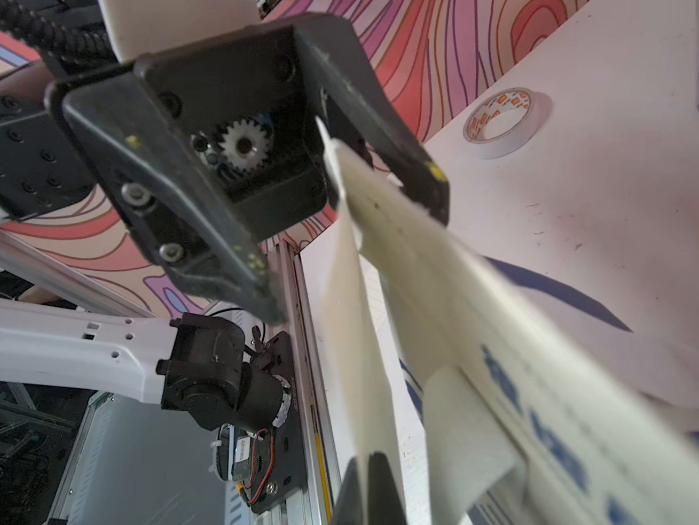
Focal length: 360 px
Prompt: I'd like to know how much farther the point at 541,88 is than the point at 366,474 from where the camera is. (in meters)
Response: 0.379 m

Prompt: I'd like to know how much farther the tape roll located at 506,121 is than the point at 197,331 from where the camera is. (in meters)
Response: 0.080 m

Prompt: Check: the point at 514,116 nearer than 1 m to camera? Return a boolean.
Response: true

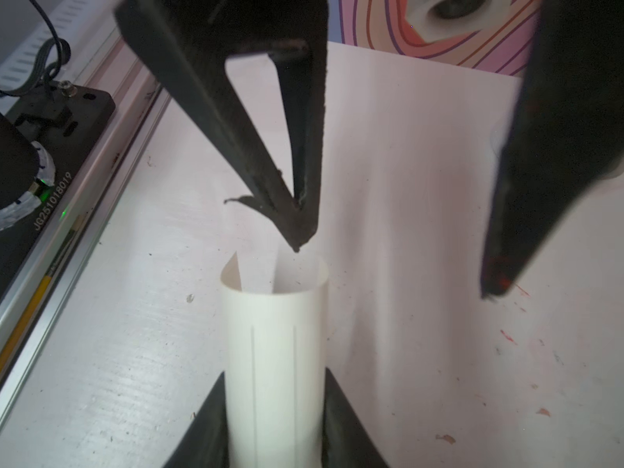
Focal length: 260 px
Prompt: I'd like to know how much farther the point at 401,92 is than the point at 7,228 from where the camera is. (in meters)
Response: 0.140 m

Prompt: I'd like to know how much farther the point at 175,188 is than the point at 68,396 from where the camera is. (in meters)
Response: 0.064 m

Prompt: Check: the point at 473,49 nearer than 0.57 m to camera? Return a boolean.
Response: true

